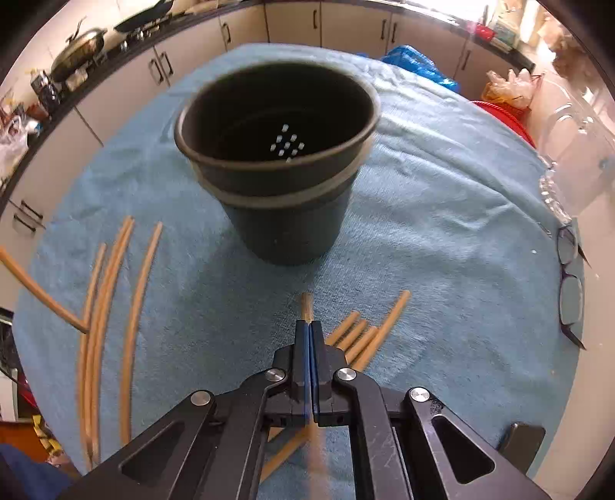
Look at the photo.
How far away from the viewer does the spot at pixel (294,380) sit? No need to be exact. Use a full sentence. Relative to the camera, the spot at pixel (294,380) sits at a depth of 7 cm.
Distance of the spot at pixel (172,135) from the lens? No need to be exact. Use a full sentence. The photo places the spot at pixel (172,135) at a depth of 21 cm.
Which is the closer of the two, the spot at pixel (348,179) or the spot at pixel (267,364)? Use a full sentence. Of the spot at pixel (348,179) and the spot at pixel (267,364), the one in front from the camera's view is the spot at pixel (348,179).
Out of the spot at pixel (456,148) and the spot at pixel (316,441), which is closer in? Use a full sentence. From the camera's viewpoint, the closer of the spot at pixel (456,148) and the spot at pixel (316,441) is the spot at pixel (316,441).
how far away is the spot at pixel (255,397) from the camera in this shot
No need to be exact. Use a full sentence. The depth at the spot at pixel (255,397) is 7 cm.
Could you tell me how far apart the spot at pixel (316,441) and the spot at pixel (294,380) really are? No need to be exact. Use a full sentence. Between the spot at pixel (316,441) and the spot at pixel (294,380), the distance is 8 cm.
